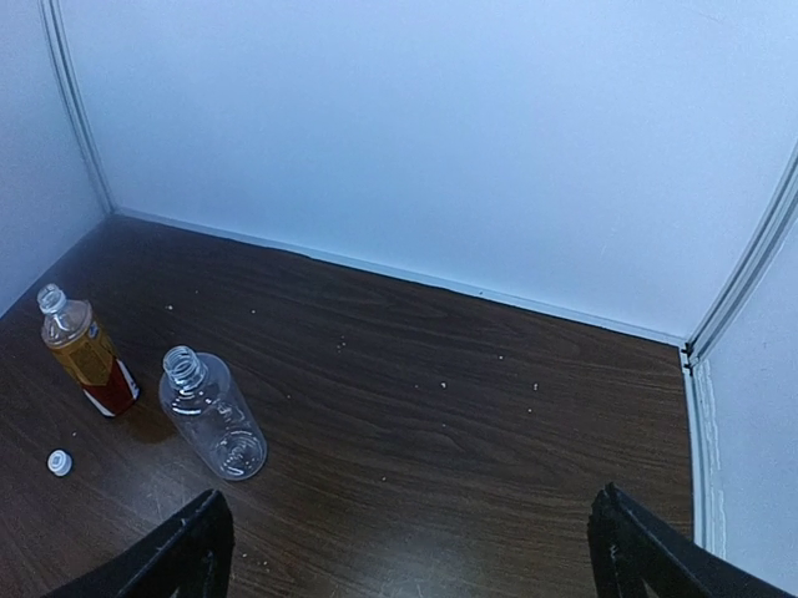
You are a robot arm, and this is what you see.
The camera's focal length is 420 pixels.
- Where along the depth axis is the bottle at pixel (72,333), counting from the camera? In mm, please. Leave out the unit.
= 346
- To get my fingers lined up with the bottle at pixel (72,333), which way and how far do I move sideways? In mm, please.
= 348 left
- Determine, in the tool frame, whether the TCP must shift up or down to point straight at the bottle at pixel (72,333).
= down
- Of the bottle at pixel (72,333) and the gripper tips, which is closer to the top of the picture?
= the bottle at pixel (72,333)
